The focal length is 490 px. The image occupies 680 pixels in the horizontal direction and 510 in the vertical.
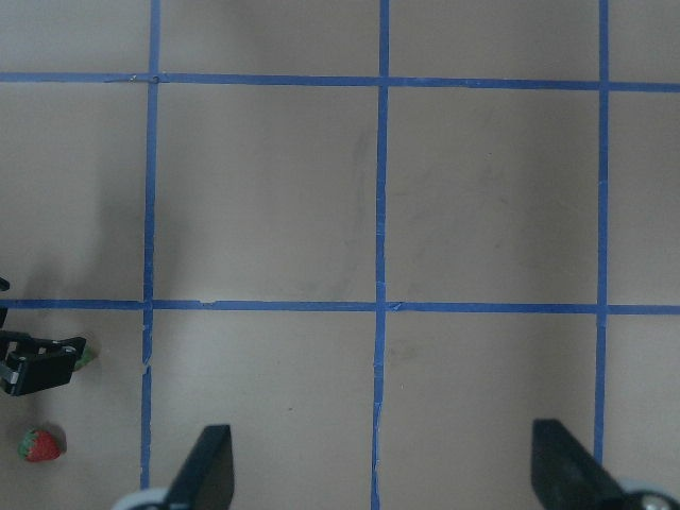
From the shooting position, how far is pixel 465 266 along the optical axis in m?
0.523

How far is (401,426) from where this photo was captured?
52.3 cm

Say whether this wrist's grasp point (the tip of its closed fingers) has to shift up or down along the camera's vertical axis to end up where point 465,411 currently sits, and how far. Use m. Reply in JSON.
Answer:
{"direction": "down", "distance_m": 0.107}

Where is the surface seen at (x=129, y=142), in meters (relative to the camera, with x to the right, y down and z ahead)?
(-0.222, -0.119, 0.516)

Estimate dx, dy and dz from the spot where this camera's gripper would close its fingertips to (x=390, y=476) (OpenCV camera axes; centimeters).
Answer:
(4.0, 17.6, 36.3)

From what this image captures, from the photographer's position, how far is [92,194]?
0.515m

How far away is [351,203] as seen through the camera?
1.708ft

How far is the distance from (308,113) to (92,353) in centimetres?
33.9

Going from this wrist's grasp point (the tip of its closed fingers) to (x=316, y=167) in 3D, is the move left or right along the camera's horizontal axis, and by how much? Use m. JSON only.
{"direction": "left", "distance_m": 0.039}

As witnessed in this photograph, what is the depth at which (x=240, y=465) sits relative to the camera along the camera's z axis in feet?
1.705

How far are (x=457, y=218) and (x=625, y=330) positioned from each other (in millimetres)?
217

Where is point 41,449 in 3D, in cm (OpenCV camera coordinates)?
(-30.0, 19.4, 49.2)

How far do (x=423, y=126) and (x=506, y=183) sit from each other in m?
0.106

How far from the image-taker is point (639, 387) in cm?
52.7

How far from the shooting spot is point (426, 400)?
523mm

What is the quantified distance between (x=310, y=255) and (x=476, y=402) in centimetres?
23.5

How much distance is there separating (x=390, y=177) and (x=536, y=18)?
0.230 metres

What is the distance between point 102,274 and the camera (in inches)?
20.31

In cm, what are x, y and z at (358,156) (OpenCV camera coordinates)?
(1.8, -10.5, 52.0)

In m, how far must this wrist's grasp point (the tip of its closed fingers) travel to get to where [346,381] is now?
0.369

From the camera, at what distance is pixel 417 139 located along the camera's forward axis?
1.710 feet

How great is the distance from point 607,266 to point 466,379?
193 millimetres
